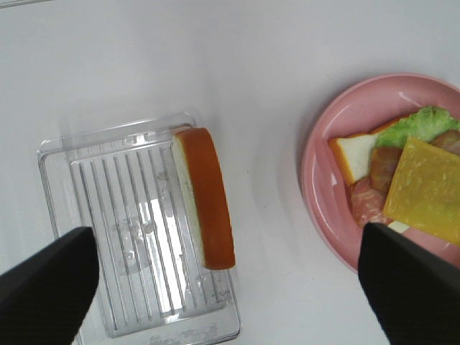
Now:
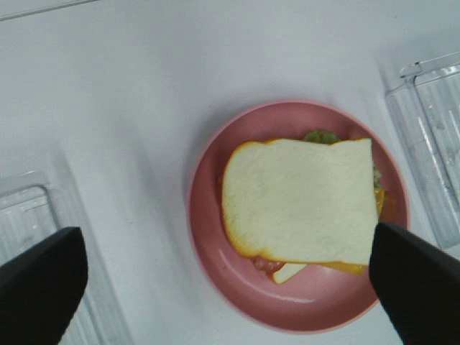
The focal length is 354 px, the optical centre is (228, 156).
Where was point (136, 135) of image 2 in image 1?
[259, 95]
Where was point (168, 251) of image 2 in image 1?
[277, 202]
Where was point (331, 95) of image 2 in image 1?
[445, 75]
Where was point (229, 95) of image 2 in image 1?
[347, 66]
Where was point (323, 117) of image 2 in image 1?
[438, 94]
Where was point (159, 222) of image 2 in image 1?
[272, 175]
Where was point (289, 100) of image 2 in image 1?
[410, 74]
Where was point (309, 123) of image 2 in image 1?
[423, 100]
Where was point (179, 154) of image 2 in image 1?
[295, 116]
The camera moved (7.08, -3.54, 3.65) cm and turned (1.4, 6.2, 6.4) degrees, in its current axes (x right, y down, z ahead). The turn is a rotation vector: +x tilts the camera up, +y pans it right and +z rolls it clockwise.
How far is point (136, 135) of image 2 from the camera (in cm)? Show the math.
Match in image 1: (259, 95)
Lens distortion: small
Without the rotation = (259, 95) rotated by (-1.4, -6.2, -6.4) degrees = (214, 103)
Shift in x = 214 - 136 = 78 px
Pixels from centre = 214 - 228 = -14 px
Depth = (focal length * move right - pixels from centre * move ahead) / shift = (354 * 7.08 - (-14) * 3.65) / 78 = (2506.32 - (-51.1)) / 78 = 2557.42 / 78 = 32.8 cm
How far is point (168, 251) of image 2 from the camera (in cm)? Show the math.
Match in image 1: (277, 202)
Lens distortion: small
Without the rotation = (277, 202) rotated by (-1.4, -6.2, -6.4) degrees = (244, 207)
Shift in x = 244 - 168 = 76 px
Pixels from centre = 244 - 228 = 16 px
Depth = (focal length * move right - pixels from centre * move ahead) / shift = (354 * 7.08 - 16 * 3.65) / 76 = (2506.32 - 58.4) / 76 = 2447.92 / 76 = 32.2 cm
